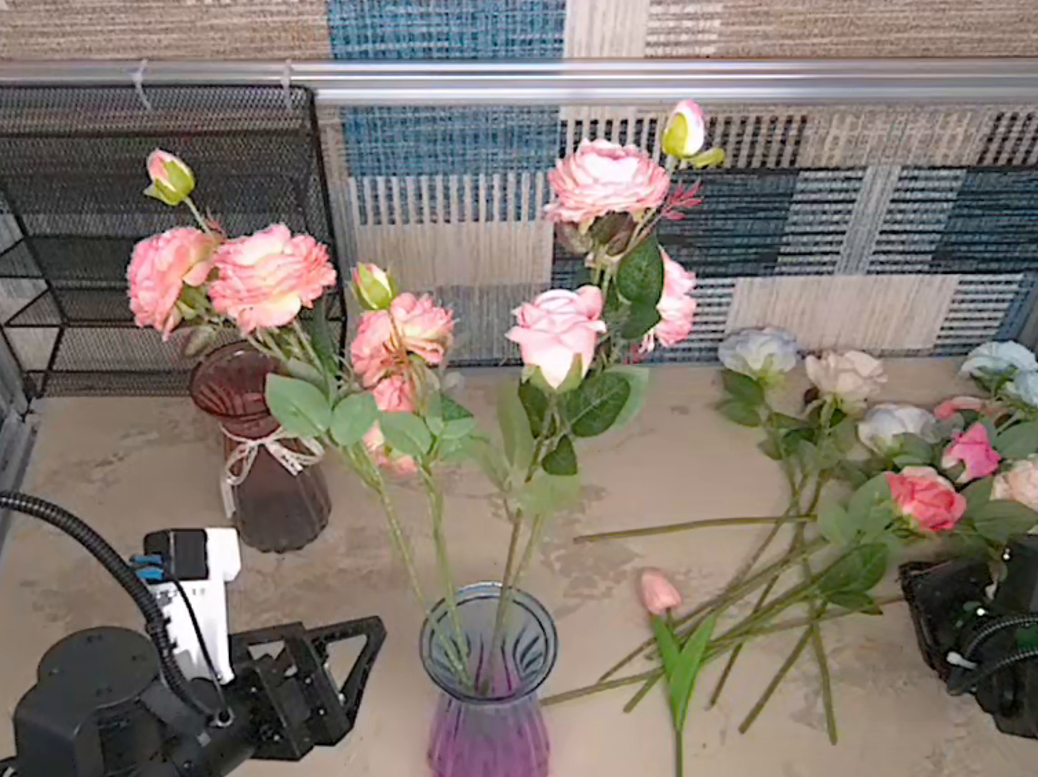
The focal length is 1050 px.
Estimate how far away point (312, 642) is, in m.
0.60
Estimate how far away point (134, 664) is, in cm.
51.2
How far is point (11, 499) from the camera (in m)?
0.53
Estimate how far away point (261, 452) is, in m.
0.95
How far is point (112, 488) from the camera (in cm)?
114.0
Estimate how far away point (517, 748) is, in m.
0.94
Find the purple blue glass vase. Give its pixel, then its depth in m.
(495, 645), 0.801 m
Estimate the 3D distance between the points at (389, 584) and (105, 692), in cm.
56.2
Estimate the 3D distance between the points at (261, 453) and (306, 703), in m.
0.40
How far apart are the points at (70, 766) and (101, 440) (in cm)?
75.9
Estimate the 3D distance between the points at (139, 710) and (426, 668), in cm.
27.3
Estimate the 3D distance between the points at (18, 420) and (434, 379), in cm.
74.5
